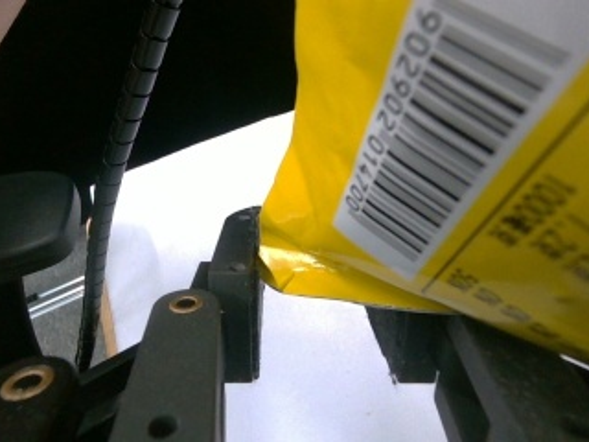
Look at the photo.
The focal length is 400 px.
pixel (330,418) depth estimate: 0.190 metres.
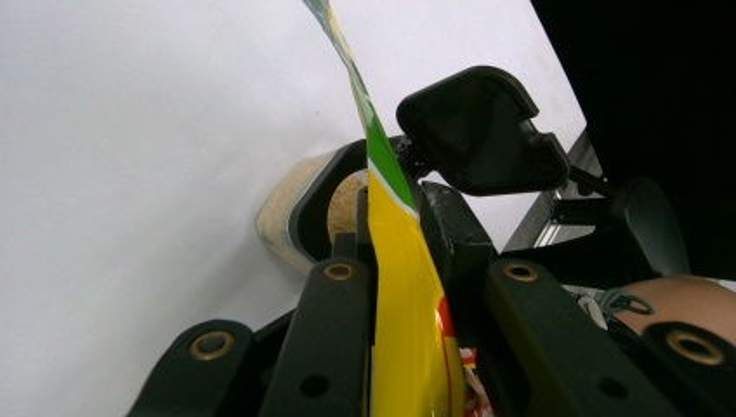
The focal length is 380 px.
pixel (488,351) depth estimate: 0.077 metres.
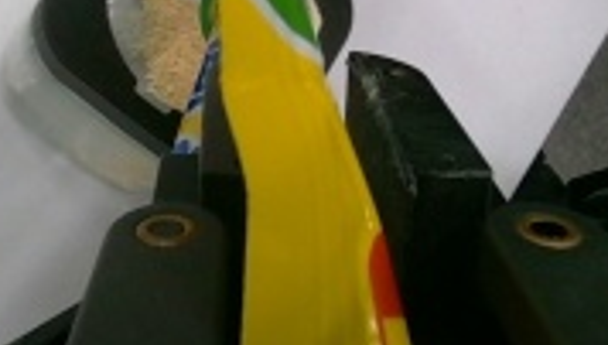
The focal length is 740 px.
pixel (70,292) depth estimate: 0.247 metres.
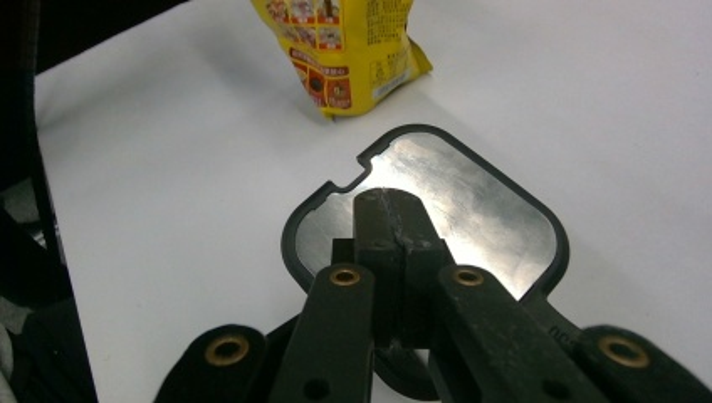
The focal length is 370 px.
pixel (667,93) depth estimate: 0.239 metres.
